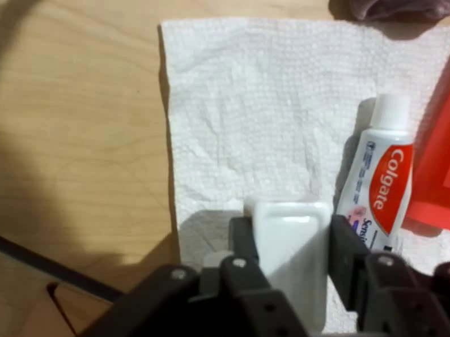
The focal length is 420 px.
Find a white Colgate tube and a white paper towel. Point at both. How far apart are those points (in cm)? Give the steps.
White Colgate tube: pixel (378, 186), depth: about 20.2 cm
White paper towel: pixel (277, 81), depth: about 20.4 cm
Difference across the image: about 7.1 cm
Depth difference = 20.4 - 20.2 = 0.2 cm
Total distance = sqrt(difference across the image^2 + depth difference^2) = sqrt(7.1^2 + 0.2^2) = 7.1 cm
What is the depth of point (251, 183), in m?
0.21
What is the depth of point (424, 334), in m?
0.09
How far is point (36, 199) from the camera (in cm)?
19.9
